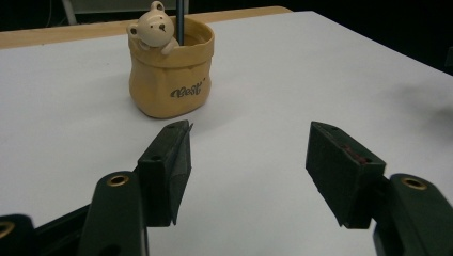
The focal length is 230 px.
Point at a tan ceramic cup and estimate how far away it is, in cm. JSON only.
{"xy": [169, 79], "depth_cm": 20.9}
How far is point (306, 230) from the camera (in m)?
0.18
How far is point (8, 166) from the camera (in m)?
0.17
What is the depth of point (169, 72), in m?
0.20
